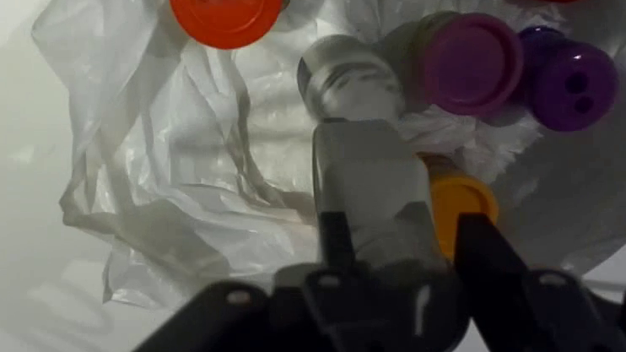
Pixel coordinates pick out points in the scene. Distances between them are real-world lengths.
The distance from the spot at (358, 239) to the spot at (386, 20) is 200 millimetres.
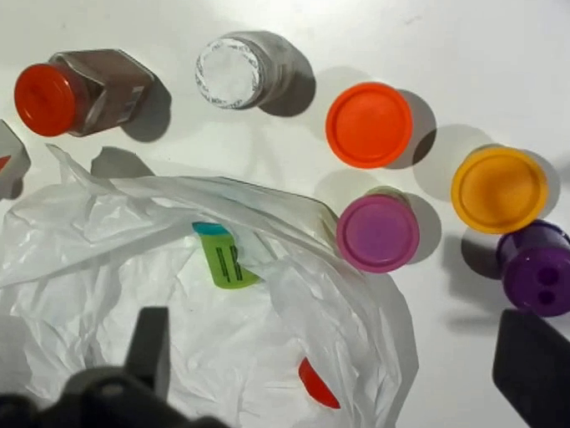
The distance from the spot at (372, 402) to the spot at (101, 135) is 290 millimetres.
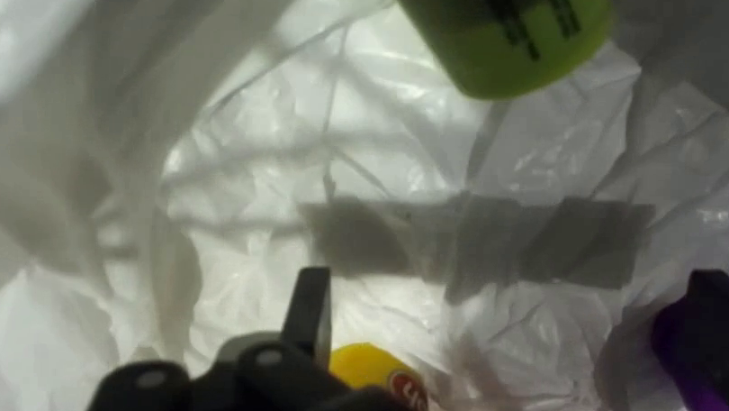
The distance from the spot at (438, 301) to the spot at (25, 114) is 122 millimetres.
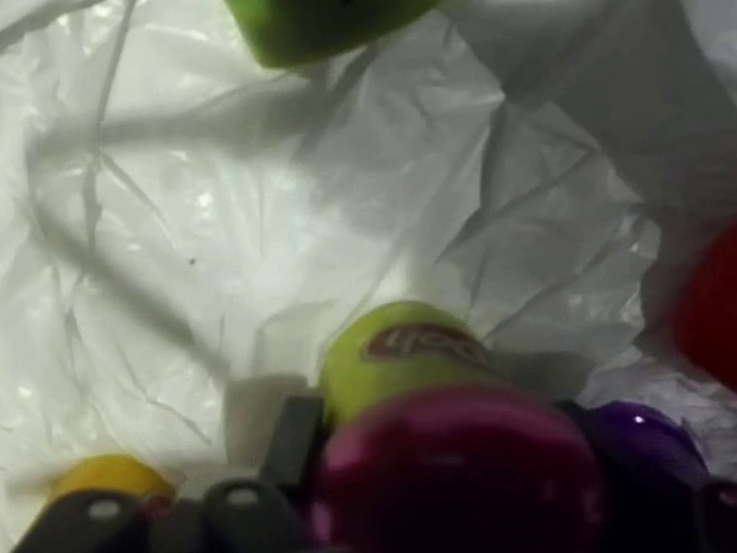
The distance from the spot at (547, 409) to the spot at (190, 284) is 82 millimetres.
